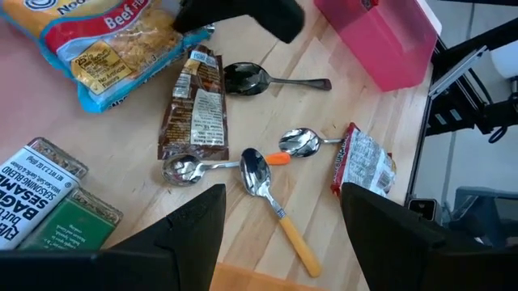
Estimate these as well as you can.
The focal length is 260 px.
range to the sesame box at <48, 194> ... 184 millimetres.
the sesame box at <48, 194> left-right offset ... Left by 161 millimetres.
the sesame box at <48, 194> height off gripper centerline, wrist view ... Down by 38 millimetres.
